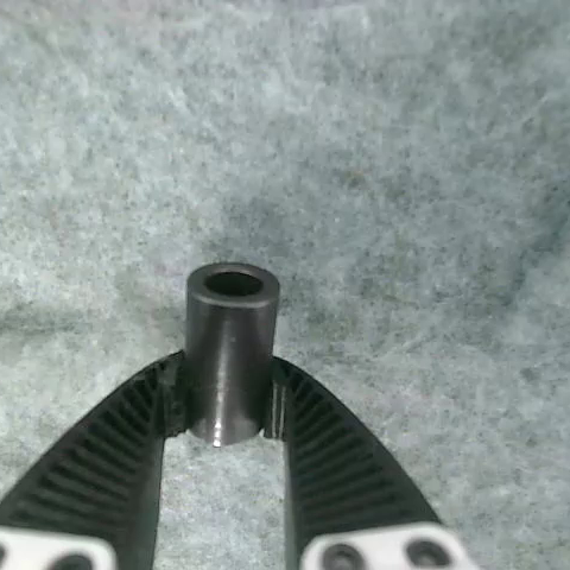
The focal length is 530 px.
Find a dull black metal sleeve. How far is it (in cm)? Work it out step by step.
Pixel: (238, 374)
Edge pixels: (228, 443), (234, 264)
Span in pixels = √((234 − 228)² + (443 − 264)²) = 179 px
Physical span ≈ 3.9 cm
Distance = focal length × physical span ÷ span in pixels = 530 × 3.9 ÷ 179 = 11.5 cm
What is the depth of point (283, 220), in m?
0.129
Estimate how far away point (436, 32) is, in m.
0.116
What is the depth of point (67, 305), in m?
0.137
